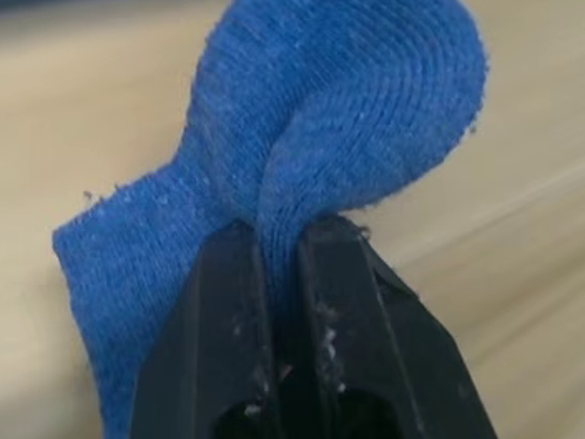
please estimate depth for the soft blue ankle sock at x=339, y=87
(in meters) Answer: 0.095
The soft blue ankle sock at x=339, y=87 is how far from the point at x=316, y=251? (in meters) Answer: 0.025
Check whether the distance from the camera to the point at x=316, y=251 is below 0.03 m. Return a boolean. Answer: false
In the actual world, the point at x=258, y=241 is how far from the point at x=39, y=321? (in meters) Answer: 0.059
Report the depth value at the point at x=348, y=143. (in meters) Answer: 0.092
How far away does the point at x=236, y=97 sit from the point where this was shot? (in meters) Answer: 0.100
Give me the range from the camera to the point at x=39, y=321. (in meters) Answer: 0.128
